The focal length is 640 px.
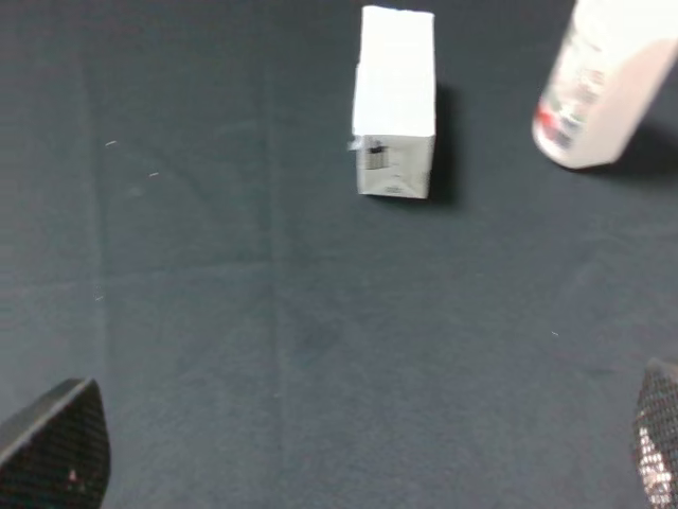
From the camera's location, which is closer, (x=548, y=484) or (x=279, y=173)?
(x=548, y=484)

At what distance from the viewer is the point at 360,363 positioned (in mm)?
357

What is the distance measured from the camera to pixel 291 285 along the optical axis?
0.380m

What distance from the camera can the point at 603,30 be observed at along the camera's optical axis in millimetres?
341

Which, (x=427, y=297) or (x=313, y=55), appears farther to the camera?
(x=313, y=55)

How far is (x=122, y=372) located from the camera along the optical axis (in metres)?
0.353

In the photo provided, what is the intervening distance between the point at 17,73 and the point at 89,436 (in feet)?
1.428

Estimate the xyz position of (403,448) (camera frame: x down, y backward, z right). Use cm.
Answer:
(9.9, -33.5, 3.0)

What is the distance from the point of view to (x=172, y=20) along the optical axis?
48.8 cm

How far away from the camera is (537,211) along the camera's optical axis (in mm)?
408

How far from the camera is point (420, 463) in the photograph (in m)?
0.332

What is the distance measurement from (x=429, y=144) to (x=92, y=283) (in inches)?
8.32

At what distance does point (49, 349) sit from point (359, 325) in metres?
0.173

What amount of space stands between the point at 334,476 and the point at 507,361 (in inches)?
4.51

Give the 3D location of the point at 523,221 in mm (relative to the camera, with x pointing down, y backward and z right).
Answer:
(-23, -405, 112)

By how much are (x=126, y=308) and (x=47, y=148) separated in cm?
13.4

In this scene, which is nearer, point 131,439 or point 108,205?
point 131,439

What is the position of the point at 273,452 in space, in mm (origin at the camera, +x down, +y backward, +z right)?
(100, -333, -37)

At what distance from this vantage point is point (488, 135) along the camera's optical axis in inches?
17.25

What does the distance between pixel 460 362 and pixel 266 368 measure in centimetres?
10.8

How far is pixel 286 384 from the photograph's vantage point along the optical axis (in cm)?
35.1
